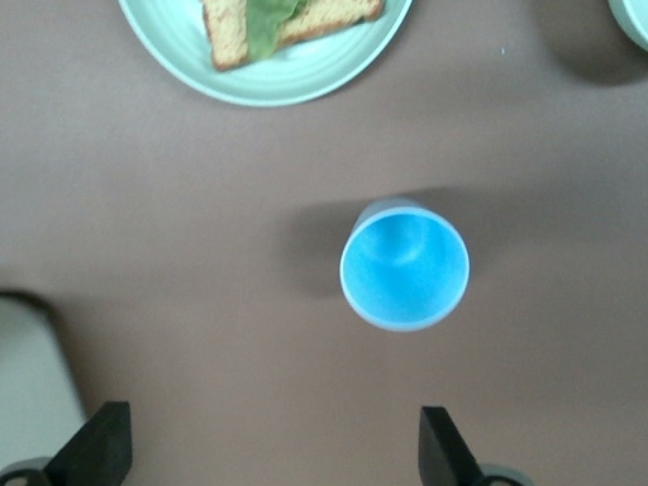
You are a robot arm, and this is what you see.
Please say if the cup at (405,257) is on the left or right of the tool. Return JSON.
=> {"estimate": "right"}
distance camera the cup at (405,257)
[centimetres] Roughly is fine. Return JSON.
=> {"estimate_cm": 38}
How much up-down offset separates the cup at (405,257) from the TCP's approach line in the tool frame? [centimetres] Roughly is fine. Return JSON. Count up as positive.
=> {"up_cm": 4}
